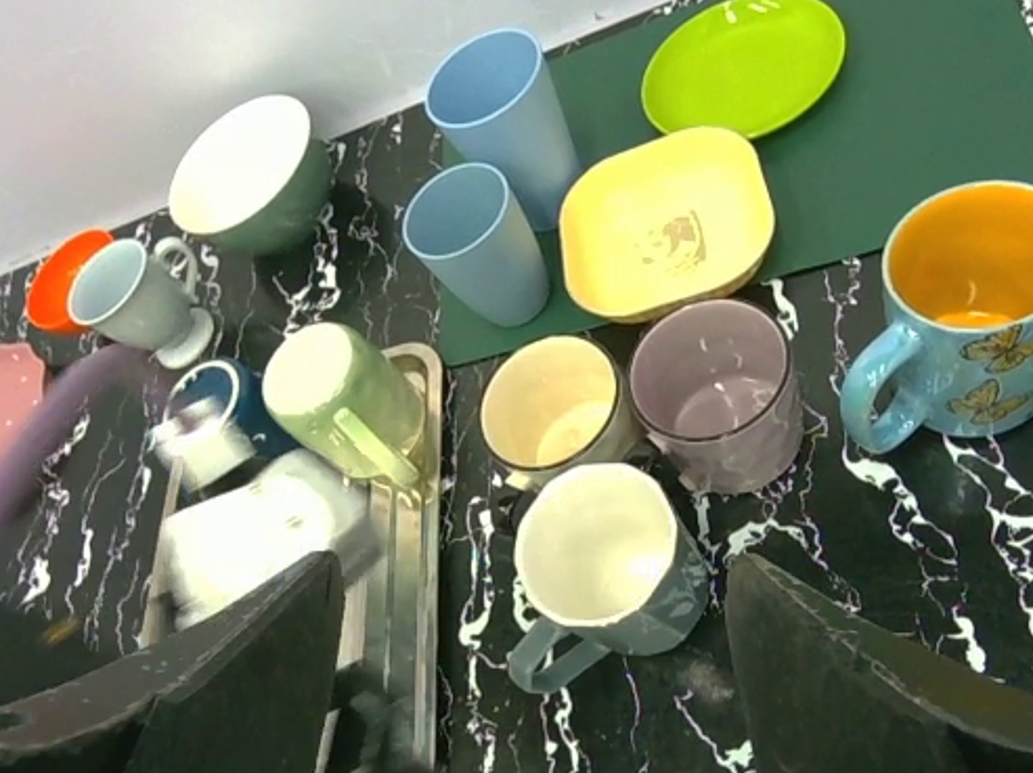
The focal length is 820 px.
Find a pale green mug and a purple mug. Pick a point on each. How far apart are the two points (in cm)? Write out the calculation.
Pale green mug: pixel (336, 394), depth ~ 53.7 cm
Purple mug: pixel (713, 380), depth ~ 49.7 cm
Gap across the image ~ 23.9 cm
Depth gap = 53.7 - 49.7 = 4.0 cm
Straight-line distance = sqrt(gap across the image**2 + depth gap**2) = sqrt(23.9**2 + 4.0**2) = 24.2 cm
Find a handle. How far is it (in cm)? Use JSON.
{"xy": [899, 342], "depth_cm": 38.5}
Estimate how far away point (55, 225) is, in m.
0.91
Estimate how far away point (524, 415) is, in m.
0.52
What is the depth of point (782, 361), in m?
0.44
